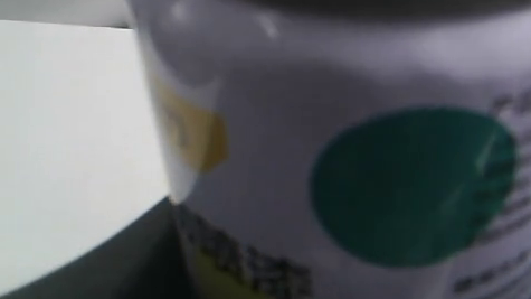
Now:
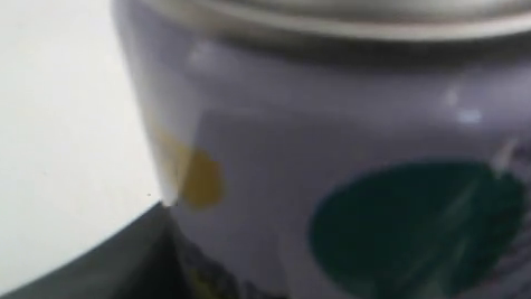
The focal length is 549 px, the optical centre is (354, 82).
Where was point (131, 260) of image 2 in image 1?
on the gripper
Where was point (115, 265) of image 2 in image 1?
on the gripper
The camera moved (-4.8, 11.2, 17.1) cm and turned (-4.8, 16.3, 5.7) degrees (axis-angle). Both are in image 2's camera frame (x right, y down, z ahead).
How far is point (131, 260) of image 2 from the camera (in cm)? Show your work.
Match in image 1: it moves with the camera, so can't triangulate
Depth: about 7.9 cm
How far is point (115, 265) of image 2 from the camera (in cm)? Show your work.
Match in image 1: it moves with the camera, so can't triangulate
Depth: about 7.8 cm
